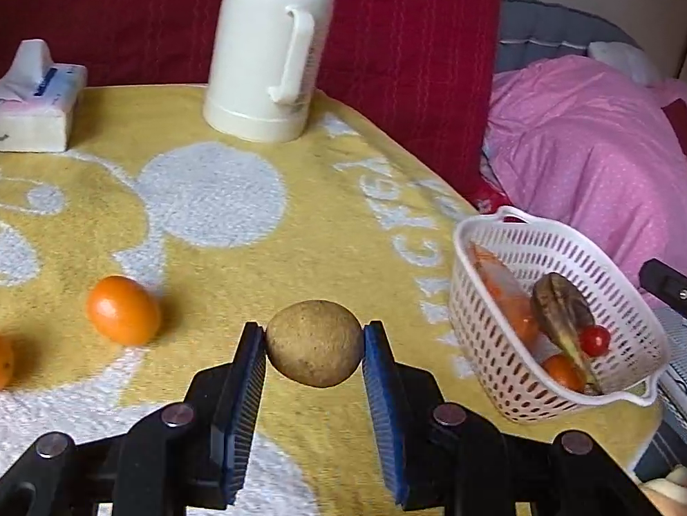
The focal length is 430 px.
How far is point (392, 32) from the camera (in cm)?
100.9
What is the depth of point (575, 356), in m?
0.21
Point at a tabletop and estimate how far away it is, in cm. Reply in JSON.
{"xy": [386, 198], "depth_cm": 42.1}
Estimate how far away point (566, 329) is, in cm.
21.1
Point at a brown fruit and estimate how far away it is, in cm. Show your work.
Location: (313, 352)
Endpoints: (313, 300), (313, 387)
Size in the image = 387 - 300 = 87 px
Real size: about 2.5 cm
Distance from the camera = focal length * real size / size in the image = 430 * 2.5 / 87 = 12.4 cm
